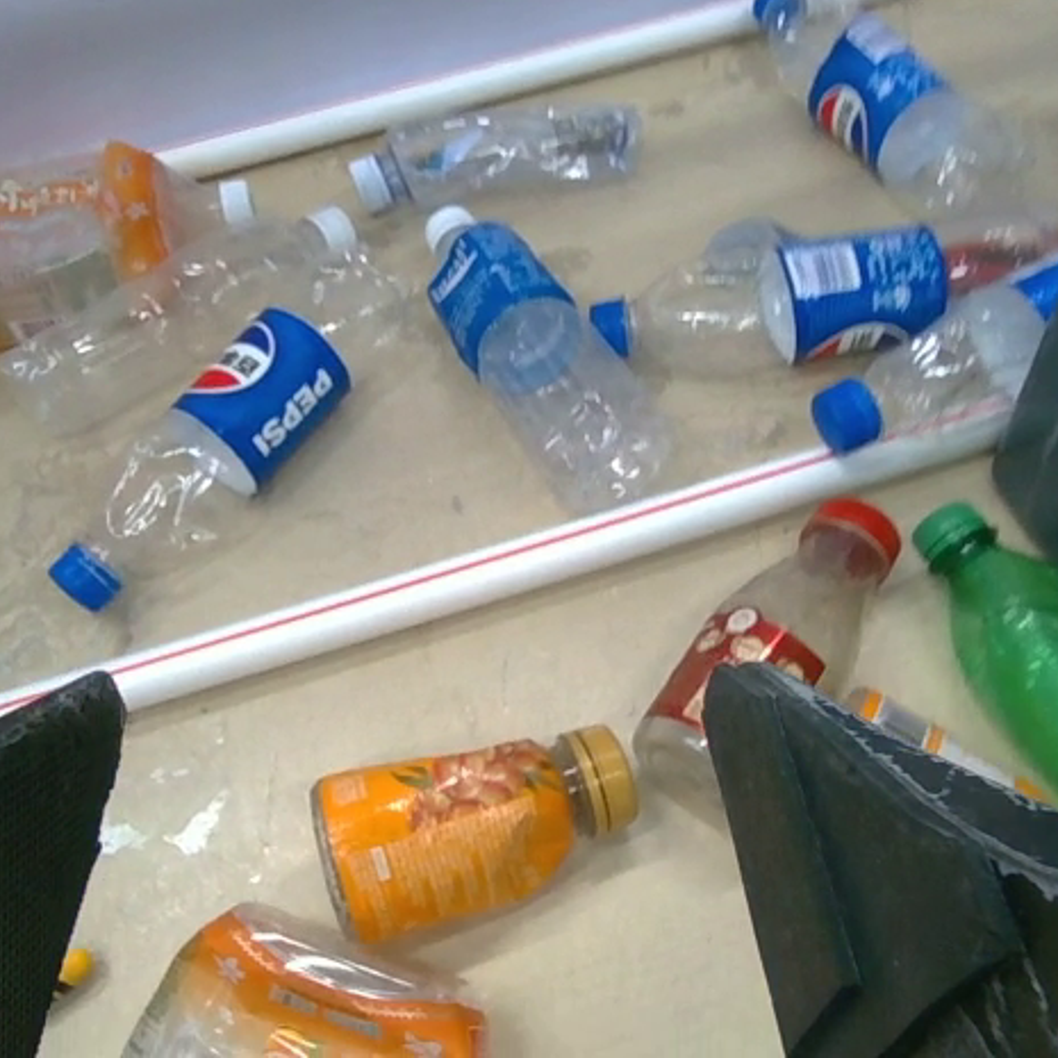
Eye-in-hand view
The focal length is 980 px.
the orange juice bottle at pixel (x=444, y=831) grasp width = 5.6 cm
depth of the red-labelled bottle at pixel (x=786, y=624) = 38.2 cm
the orange juice bottle at pixel (x=444, y=831) camera depth = 34.3 cm
the orange juice bottle at pixel (x=444, y=831) real-world length = 11.8 cm
